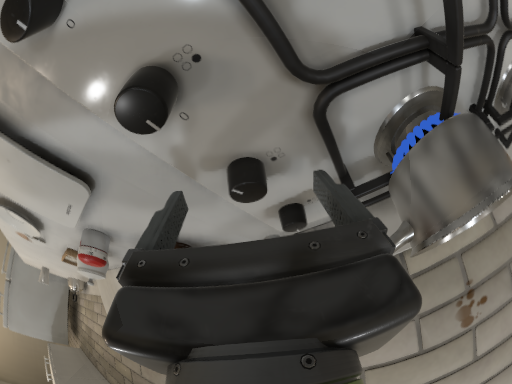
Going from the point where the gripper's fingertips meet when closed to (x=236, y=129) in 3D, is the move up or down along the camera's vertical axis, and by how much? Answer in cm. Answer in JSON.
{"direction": "up", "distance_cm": 4.6}

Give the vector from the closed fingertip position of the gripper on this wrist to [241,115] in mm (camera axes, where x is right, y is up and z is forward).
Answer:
(-4, 54, -30)

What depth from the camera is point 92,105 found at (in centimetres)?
9.8

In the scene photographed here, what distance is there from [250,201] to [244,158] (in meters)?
0.040

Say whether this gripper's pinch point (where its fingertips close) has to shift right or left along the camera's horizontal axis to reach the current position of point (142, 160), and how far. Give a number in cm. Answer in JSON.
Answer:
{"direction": "left", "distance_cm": 10.0}

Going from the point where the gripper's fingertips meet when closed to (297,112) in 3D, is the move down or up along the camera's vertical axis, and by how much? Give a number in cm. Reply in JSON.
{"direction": "up", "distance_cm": 5.8}

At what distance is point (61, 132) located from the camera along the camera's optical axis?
0.110 m

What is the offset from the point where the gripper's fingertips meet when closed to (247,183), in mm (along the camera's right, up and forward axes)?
(-1, 6, -7)

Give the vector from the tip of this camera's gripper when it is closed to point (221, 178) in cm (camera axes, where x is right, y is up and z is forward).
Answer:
(-2.8, 1.2, 2.8)

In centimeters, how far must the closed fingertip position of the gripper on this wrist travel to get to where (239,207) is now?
8.6

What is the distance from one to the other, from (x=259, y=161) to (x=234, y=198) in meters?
0.039

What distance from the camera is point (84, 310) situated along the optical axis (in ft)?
3.061

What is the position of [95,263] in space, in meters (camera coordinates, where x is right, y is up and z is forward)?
(-0.285, -0.127, 0.252)

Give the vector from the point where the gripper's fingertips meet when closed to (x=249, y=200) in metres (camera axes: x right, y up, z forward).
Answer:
(0.000, -0.009, 0.015)

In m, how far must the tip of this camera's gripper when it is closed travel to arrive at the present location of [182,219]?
0.059

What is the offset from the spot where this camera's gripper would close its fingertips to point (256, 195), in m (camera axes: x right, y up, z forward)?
(0.007, -0.004, 0.009)

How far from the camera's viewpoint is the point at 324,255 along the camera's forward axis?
0.212 feet

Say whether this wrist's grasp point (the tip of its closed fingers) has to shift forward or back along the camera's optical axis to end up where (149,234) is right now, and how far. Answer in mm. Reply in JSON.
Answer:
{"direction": "back", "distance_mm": 56}

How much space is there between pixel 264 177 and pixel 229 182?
0.030 m

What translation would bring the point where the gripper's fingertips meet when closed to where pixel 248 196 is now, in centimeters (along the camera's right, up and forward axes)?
(0.0, -0.5, 0.9)
